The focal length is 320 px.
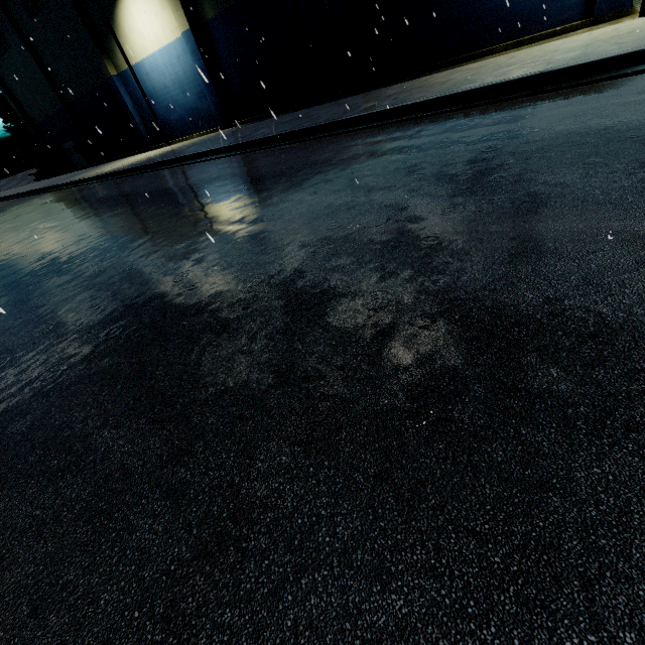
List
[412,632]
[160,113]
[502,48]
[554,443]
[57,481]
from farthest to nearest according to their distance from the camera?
[160,113], [502,48], [57,481], [554,443], [412,632]

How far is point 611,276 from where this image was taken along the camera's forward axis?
1981mm

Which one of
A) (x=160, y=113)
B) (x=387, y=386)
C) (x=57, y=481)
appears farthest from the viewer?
(x=160, y=113)

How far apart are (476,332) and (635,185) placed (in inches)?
87.4

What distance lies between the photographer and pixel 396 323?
219 centimetres

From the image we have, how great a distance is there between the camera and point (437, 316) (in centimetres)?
212

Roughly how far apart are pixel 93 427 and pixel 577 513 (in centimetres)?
269

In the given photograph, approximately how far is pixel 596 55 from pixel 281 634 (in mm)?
9411

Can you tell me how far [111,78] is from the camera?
24.5 m

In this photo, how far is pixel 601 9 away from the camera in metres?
10.8

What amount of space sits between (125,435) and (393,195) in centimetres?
375

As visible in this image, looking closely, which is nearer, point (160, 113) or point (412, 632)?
point (412, 632)

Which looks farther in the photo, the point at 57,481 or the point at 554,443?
the point at 57,481

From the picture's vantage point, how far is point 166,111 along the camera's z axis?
80.0ft

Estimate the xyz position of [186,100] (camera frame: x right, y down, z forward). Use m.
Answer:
(-9.56, -15.67, 22.73)

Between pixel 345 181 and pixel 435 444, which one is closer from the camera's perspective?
pixel 435 444

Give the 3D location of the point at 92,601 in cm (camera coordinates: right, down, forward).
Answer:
(-97, 117, 136)

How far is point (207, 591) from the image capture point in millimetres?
1271

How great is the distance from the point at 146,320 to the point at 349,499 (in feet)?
8.94

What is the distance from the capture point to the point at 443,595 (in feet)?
3.53

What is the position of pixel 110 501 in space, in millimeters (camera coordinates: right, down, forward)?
(-1125, 948, 1710)

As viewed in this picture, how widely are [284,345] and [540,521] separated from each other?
65.7 inches

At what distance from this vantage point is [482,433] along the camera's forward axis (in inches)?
57.2
